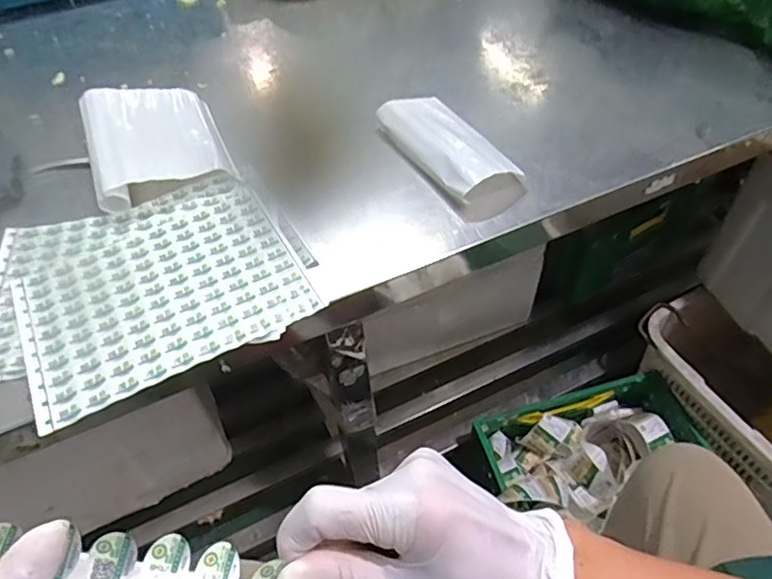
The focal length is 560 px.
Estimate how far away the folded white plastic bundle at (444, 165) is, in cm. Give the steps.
Opposite edges: (392, 99), (503, 211)
Actual size ≈ 20.1 cm
Size in the image = √((503 - 392)² + (211 - 99)²) = 158 px
Depth = focal length × actual size / size in the image = 560 × 20.1 / 158 = 71.2 cm
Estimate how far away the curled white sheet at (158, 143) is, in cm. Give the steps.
Opposite edges: (88, 155), (213, 117)
Actual size ≈ 17.2 cm
Size in the image = √((213 - 88)² + (155 - 117)²) = 131 px
Depth = focal length × actual size / size in the image = 560 × 17.2 / 131 = 73.5 cm
